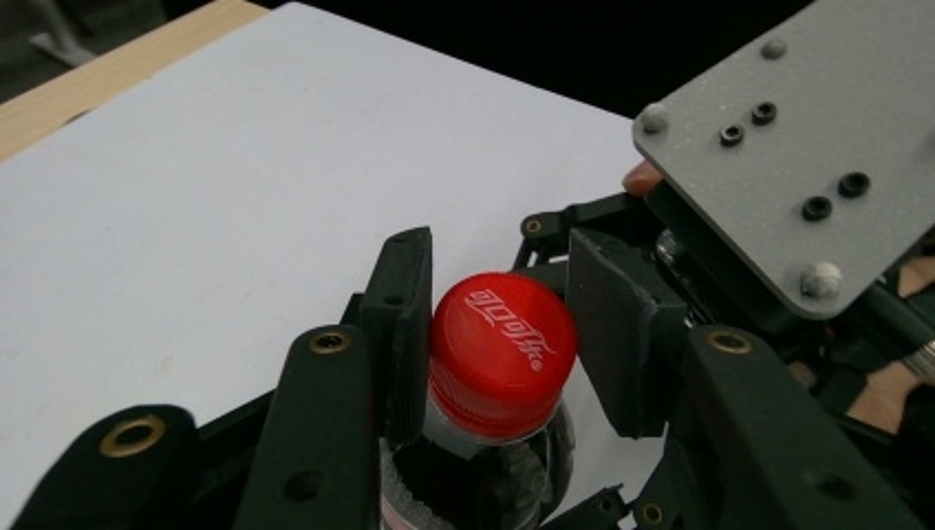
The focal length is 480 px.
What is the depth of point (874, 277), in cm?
8.2
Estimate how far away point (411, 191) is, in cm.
37.6
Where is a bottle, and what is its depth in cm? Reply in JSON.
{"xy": [479, 478], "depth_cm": 12.9}
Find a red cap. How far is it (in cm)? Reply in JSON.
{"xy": [503, 336], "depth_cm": 9.3}
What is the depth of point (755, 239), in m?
0.091
